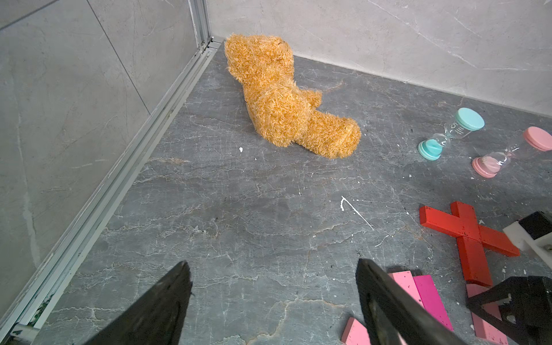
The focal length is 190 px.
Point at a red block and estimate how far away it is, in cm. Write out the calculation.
Location: (476, 271)
Opposite edges: (461, 265), (485, 258)
Span in pixels = √((485 − 461)² + (265 − 258)²) = 25 px
Actual span ≈ 3.8 cm
Distance from the camera = focal length × actual span / span in pixels = 190 × 3.8 / 25 = 28.9 cm
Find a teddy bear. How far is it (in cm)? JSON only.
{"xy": [286, 118], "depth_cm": 21.9}
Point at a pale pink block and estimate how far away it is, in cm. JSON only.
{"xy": [486, 331], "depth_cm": 24.7}
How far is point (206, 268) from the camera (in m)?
0.261
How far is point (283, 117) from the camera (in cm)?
21.8
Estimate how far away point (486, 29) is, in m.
0.431
